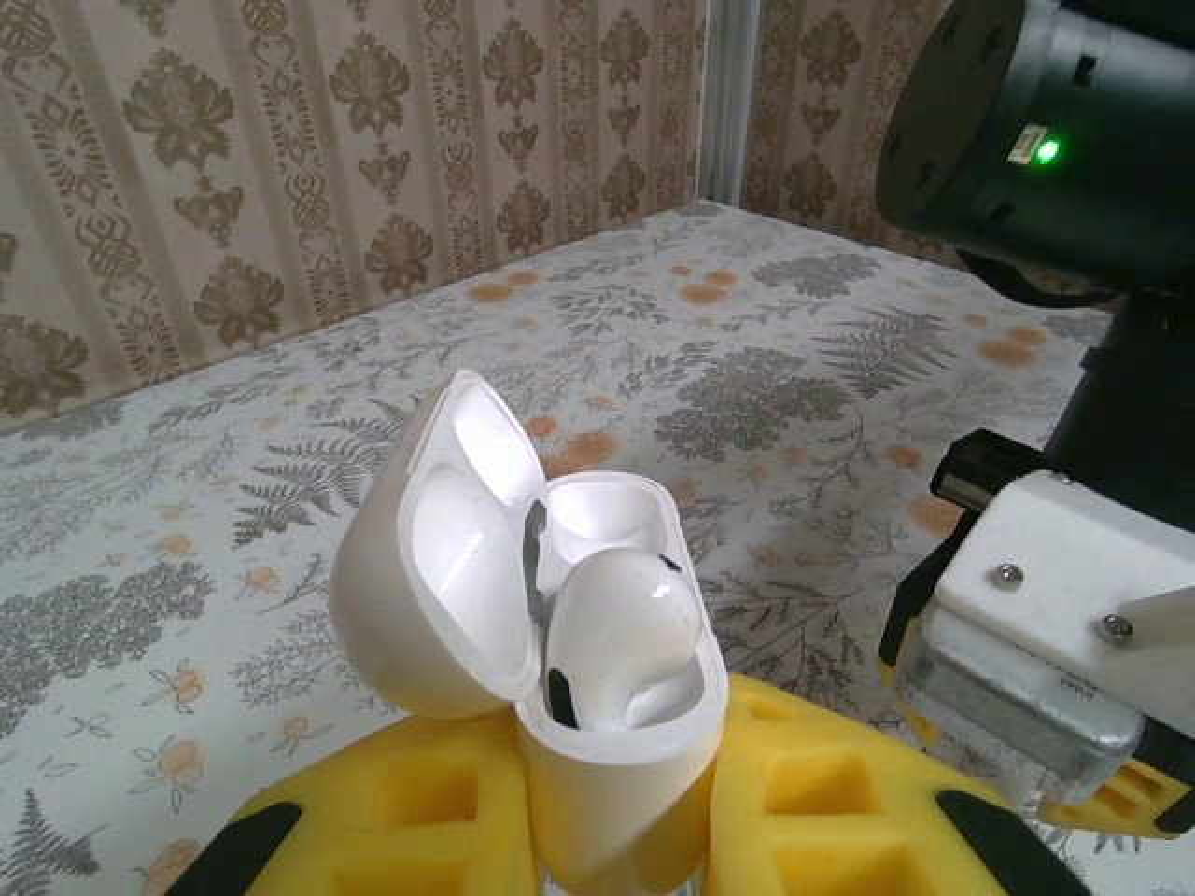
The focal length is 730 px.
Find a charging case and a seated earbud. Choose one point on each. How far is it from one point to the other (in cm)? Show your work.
Charging case: at (430, 605), depth ≈ 5.8 cm
Seated earbud: at (624, 630), depth ≈ 6.9 cm
Offset across the image ≈ 1.6 cm
Depth offset = 6.9 - 5.8 = 1.1 cm
Total distance = sqrt(offset across the image^2 + depth offset^2) = sqrt(1.6^2 + 1.1^2) = 1.9 cm
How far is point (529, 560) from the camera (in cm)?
8.4
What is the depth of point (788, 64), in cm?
77.4
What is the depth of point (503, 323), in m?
0.578
